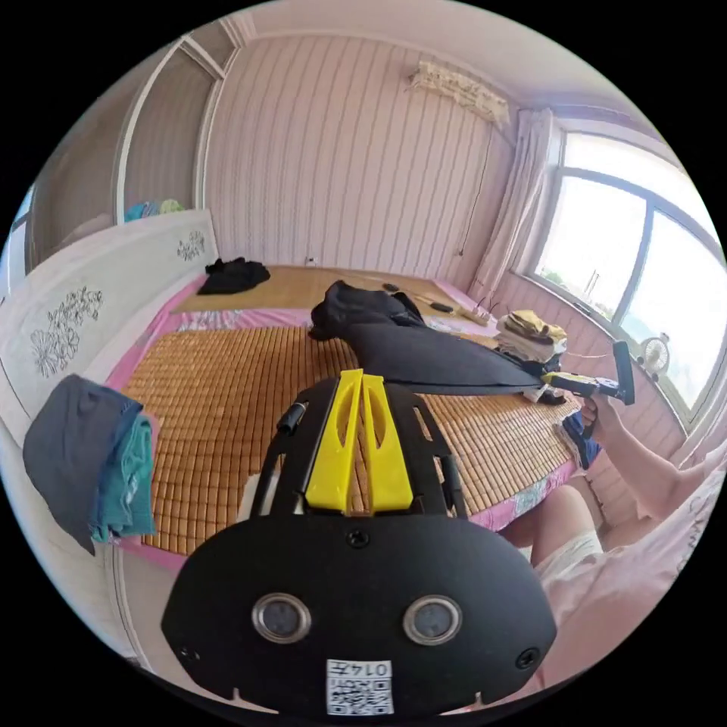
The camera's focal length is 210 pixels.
> Which is nearer in depth, point (325, 361) or point (454, 235)? Return JSON.
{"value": "point (325, 361)"}
> How much farther away does point (269, 262) sit than point (479, 445)? (in m) A rough figure will do. Return JSON.
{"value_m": 1.2}
> Report the point-to-point distance between point (541, 273) and point (325, 361). (in m) A rough figure will do. Return JSON.
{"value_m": 2.6}
> Can you tell how far point (541, 273) is from the camera? (in m) A rough figure will do. Return JSON.
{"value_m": 1.8}
